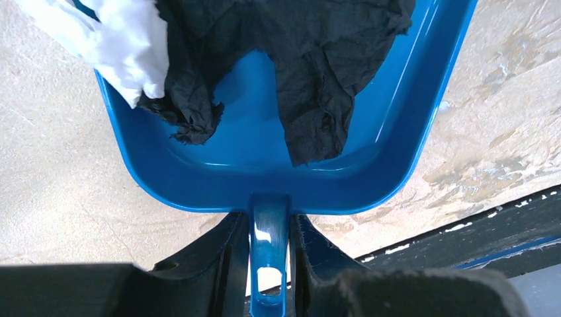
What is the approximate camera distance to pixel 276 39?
0.10m

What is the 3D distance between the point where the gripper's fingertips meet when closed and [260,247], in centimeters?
2.2

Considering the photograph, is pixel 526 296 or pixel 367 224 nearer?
pixel 367 224

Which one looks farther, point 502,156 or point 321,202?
point 502,156

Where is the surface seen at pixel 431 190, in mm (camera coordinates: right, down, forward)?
(91, 18, 176)

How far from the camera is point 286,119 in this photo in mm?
112

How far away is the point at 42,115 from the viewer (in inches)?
4.57

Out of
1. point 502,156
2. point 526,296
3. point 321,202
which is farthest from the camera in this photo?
point 526,296

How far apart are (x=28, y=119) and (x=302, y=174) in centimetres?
12.0

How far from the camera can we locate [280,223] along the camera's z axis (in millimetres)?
130

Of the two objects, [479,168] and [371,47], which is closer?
[371,47]

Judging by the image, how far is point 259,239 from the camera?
0.438ft

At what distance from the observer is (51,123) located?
119 mm

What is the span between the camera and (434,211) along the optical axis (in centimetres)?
19.2

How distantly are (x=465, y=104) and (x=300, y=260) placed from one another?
0.12 meters

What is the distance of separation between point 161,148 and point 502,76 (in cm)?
16.0

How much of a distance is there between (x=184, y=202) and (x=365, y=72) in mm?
91

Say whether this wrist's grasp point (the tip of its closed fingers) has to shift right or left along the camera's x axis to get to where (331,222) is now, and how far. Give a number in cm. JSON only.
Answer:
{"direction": "right", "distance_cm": 3.8}

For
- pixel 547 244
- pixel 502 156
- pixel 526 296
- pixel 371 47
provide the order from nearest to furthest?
pixel 371 47 → pixel 502 156 → pixel 547 244 → pixel 526 296

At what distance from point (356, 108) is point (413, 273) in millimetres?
99

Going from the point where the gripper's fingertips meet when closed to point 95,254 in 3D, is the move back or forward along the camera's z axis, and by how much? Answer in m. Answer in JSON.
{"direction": "forward", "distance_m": 0.033}

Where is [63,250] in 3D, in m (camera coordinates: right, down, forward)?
(-0.138, 0.056, 0.175)

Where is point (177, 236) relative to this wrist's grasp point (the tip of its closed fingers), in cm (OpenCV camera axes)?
(-5.9, 2.3, 3.0)

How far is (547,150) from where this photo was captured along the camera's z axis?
0.17 meters

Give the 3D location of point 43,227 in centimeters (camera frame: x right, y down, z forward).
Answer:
(-13.7, 3.8, 15.9)

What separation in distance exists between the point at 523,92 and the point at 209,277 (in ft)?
0.53

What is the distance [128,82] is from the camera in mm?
73
